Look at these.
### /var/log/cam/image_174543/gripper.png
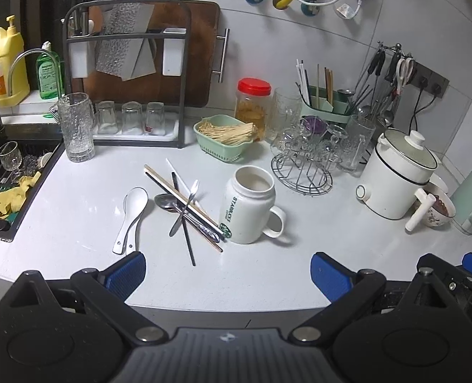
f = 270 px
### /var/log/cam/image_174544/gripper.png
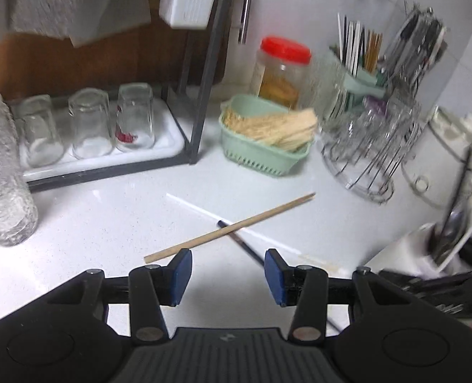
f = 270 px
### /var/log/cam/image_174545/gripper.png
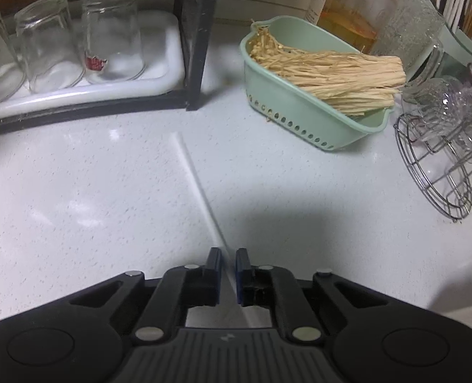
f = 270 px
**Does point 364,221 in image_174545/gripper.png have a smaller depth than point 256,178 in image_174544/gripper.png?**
Yes.

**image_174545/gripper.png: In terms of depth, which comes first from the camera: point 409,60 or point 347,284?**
Point 347,284.

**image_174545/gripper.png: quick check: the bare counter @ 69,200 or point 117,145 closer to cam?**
The bare counter @ 69,200.

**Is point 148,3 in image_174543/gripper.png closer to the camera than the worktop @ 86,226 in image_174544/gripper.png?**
No.

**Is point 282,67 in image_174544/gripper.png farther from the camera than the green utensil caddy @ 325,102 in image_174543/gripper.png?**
No.

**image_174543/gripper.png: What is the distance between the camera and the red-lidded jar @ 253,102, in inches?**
27.1 inches.

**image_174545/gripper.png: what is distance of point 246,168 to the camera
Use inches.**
8.3 inches.

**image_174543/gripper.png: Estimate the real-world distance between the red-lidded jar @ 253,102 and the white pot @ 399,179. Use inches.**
16.4 inches.

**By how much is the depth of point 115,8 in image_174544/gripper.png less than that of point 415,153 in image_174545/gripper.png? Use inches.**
3.3 inches.

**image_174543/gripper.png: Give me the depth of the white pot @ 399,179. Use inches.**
21.1 inches.

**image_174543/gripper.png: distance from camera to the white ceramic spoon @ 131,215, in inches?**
18.9 inches.

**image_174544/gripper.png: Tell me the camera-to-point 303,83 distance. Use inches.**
17.6 inches.

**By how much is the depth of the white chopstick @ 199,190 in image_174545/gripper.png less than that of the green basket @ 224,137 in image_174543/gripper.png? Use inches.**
17.9 inches.

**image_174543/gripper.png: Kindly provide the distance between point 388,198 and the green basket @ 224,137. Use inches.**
16.9 inches.

